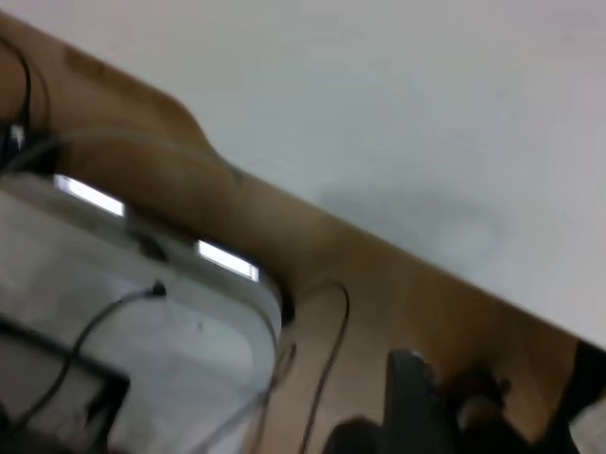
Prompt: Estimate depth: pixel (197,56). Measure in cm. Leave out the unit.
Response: 42.6

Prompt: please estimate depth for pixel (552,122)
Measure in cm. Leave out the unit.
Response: 42.4

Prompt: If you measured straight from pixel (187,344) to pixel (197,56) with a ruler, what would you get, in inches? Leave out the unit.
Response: 8.8

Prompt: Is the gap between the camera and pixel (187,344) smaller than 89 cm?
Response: Yes

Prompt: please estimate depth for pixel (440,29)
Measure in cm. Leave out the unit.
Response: 41.8

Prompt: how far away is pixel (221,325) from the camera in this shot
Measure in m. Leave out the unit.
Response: 0.456

